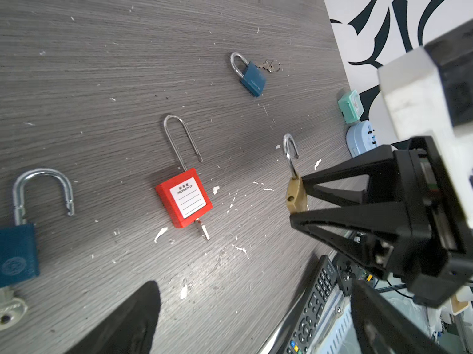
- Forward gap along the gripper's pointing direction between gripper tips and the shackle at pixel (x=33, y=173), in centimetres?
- 7.6 centimetres
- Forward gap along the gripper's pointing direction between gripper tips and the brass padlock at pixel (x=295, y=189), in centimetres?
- 8.9 centimetres
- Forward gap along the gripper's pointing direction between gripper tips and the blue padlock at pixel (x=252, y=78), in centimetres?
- 27.1 centimetres
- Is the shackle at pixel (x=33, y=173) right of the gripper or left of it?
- left
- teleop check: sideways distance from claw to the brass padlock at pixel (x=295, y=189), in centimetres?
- right 3.8 centimetres
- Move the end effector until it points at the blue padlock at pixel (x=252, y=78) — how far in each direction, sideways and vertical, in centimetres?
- right 0.4 centimetres; up 7.2 centimetres
